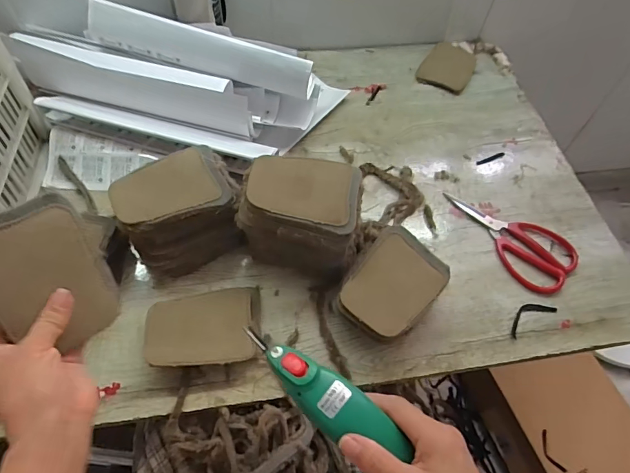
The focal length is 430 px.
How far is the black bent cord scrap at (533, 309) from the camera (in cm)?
52.1
